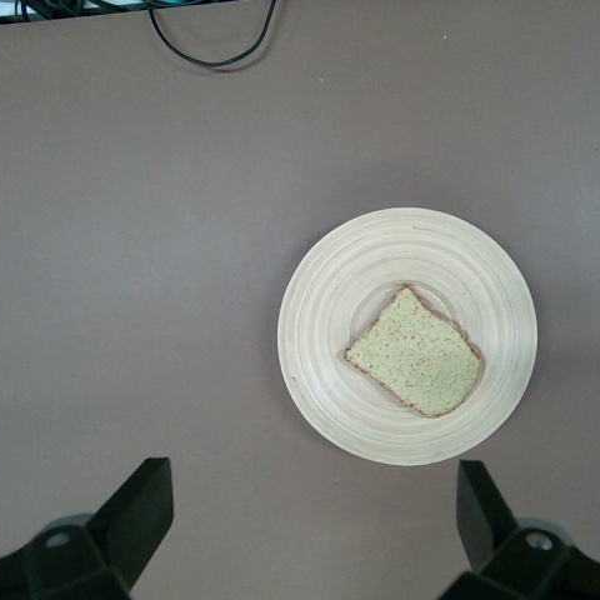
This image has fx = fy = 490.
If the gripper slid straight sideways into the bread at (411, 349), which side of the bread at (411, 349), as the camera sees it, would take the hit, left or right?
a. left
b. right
a

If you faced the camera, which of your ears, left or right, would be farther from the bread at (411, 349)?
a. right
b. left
a

